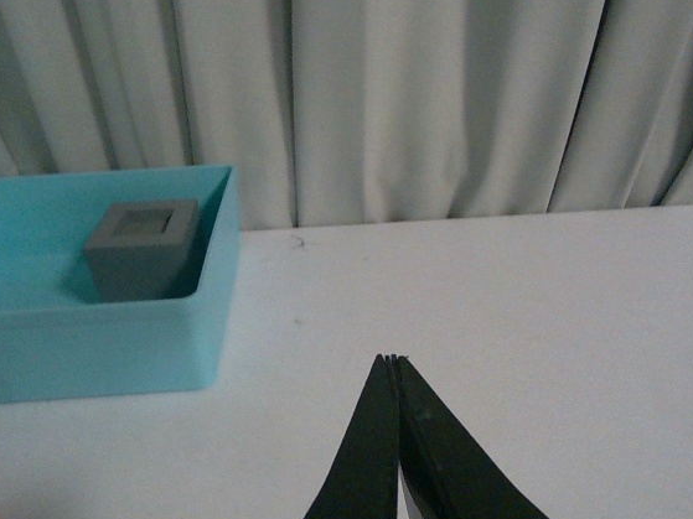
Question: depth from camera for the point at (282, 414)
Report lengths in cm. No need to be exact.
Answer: Its depth is about 39cm.

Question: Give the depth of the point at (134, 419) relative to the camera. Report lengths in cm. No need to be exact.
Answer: Estimated at 39cm.

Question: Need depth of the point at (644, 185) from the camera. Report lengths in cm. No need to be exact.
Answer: About 64cm from the camera.

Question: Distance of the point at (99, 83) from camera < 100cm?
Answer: yes

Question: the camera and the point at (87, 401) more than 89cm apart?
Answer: no

